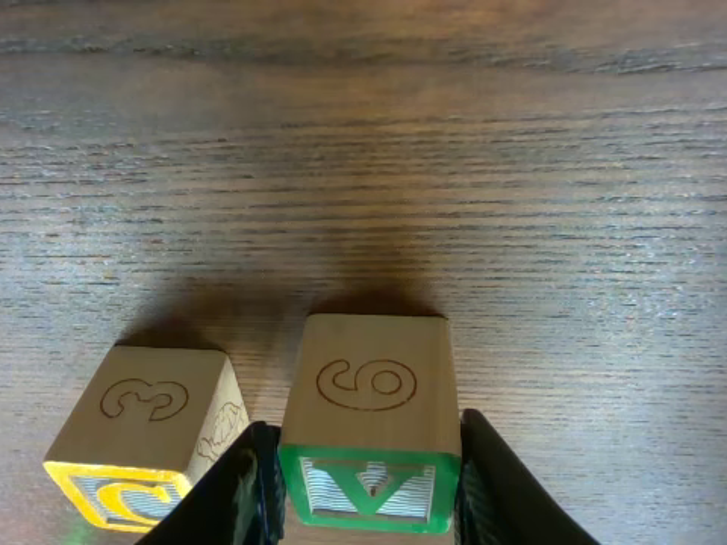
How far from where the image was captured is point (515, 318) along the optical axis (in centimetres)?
10.0

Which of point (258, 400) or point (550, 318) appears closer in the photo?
point (550, 318)

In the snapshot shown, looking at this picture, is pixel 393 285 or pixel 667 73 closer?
pixel 667 73

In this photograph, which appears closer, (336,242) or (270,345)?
(336,242)

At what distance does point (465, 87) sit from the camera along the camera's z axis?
0.072 metres

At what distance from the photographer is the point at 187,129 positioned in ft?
0.263

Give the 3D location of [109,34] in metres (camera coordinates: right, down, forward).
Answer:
(-0.038, -0.035, 0.071)

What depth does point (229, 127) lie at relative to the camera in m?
0.079

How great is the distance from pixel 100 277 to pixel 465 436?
80 millimetres

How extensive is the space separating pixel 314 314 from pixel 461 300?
0.030 m

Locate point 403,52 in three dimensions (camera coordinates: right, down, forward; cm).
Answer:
(0.6, -3.1, 7.0)

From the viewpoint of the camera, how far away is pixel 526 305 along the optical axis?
0.098m

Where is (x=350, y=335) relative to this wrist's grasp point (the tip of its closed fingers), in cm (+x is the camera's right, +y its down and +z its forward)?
(0.1, -2.2, 0.1)

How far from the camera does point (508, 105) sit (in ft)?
0.240

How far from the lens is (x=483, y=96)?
2.86 inches

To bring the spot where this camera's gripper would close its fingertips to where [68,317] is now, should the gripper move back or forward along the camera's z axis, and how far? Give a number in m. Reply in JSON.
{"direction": "forward", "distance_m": 0.017}

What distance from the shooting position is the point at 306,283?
0.099 m

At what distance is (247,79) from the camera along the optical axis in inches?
2.92

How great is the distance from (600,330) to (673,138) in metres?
0.041

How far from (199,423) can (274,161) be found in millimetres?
55

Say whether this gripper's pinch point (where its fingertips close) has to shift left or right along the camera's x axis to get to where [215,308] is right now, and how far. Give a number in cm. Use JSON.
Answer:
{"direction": "left", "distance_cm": 2.9}

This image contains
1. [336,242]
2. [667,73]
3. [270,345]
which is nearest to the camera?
[667,73]

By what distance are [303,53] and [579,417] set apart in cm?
10.2

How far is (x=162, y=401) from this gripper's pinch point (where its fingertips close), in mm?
40

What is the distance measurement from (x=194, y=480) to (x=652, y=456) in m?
0.112

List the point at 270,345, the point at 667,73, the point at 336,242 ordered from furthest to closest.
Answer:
1. the point at 270,345
2. the point at 336,242
3. the point at 667,73

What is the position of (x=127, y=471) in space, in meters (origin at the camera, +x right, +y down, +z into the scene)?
(-0.045, 0.038, 0.092)
